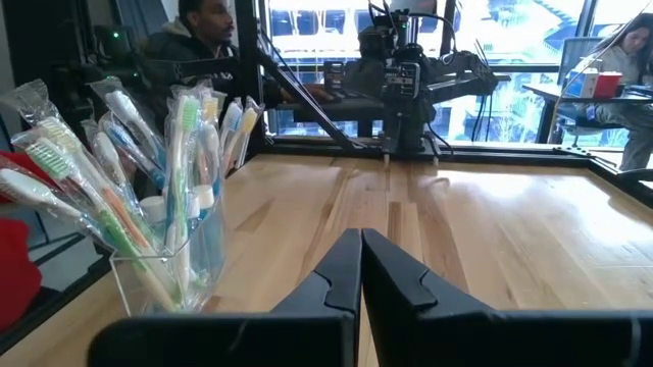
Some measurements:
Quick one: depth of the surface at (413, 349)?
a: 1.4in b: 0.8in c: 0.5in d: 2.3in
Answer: d
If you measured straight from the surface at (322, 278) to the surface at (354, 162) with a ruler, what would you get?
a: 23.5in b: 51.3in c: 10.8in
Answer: a
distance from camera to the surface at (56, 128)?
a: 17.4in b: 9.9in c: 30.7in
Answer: b
